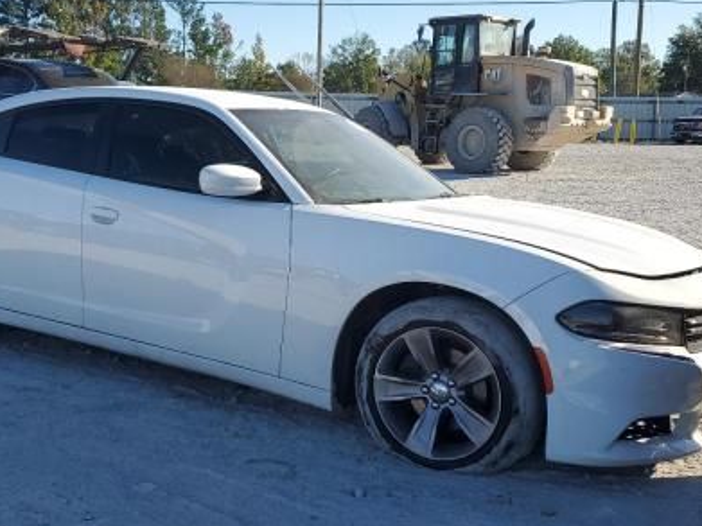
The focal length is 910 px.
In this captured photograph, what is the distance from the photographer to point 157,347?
4.28m

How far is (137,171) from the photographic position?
4457mm

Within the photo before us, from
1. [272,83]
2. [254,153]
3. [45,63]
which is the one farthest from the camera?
[272,83]

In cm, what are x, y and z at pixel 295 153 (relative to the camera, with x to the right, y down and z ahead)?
(-27, -52, 434)

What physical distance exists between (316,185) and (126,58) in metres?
10.3

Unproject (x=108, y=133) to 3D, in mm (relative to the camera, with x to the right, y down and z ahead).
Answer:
(-1253, -669, 4620)

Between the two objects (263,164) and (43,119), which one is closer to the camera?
(263,164)

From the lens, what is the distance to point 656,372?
343 cm

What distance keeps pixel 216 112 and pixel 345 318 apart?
1291 millimetres

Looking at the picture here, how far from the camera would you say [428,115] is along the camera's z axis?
19209mm

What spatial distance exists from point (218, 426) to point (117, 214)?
3.77 ft

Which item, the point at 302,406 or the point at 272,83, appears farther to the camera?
the point at 272,83

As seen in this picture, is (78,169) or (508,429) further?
(78,169)

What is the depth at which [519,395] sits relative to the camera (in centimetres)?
350

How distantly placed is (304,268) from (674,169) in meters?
20.3

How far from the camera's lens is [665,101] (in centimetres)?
5141

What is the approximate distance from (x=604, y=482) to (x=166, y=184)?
7.74 ft

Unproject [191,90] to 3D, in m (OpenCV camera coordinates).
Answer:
(-0.85, -0.92, 4.78)

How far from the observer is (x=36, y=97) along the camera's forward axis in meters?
4.97

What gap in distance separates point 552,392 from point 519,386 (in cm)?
12

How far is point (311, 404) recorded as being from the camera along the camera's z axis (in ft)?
13.0

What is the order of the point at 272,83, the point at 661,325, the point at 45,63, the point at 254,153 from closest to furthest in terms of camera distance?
the point at 661,325 < the point at 254,153 < the point at 45,63 < the point at 272,83

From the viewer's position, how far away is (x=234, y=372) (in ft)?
13.4
